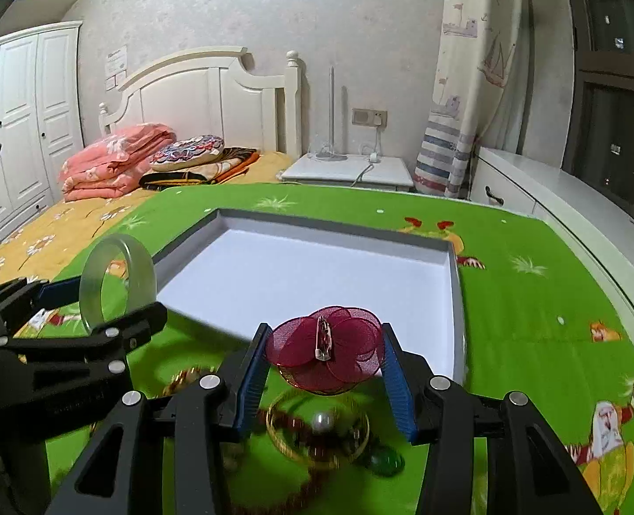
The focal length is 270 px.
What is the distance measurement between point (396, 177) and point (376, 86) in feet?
1.75

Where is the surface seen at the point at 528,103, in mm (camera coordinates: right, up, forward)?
(724, 543, 610)

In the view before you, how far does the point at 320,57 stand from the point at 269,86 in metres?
0.29

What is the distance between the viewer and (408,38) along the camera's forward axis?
93.9 cm

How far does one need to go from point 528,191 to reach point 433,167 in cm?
55.5

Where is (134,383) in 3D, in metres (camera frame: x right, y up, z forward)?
(-0.147, -0.099, 0.163)

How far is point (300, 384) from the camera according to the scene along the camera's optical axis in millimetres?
93

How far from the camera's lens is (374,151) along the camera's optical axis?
131.2cm

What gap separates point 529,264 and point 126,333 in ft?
1.36

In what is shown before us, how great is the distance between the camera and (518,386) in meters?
0.15

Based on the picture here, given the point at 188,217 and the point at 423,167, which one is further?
the point at 423,167

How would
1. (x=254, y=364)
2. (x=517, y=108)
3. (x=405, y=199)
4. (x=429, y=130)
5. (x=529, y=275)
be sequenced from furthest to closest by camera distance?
1. (x=429, y=130)
2. (x=517, y=108)
3. (x=405, y=199)
4. (x=529, y=275)
5. (x=254, y=364)

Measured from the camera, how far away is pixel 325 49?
105.4 centimetres

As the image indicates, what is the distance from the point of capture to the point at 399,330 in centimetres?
20.7

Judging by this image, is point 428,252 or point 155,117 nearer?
point 428,252

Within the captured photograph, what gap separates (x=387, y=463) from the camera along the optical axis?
11.8 cm

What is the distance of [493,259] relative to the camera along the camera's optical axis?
28.8 centimetres
